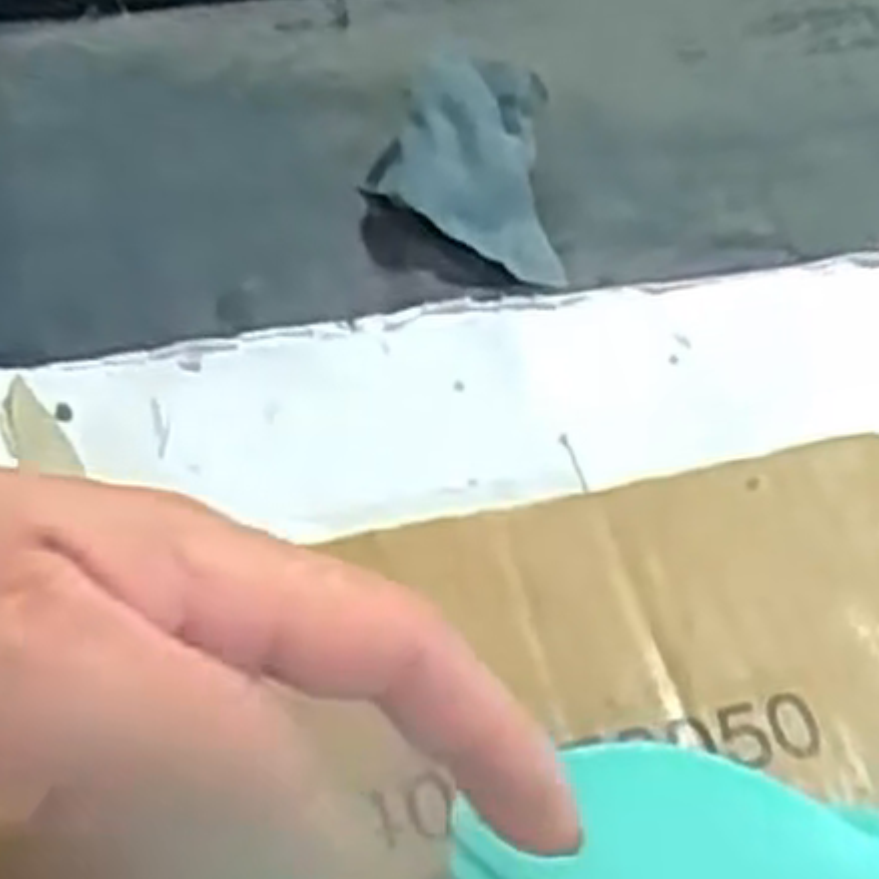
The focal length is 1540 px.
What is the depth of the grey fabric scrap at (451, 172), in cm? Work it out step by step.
Opposite edges: (517, 65), (519, 283)
Real span ≈ 6.2 cm
Span in pixels = √((519 - 517)² + (283 - 65)²) = 218 px
Distance from the camera = focal length × real span / span in pixels = 1540 × 6.2 / 218 = 43.8 cm
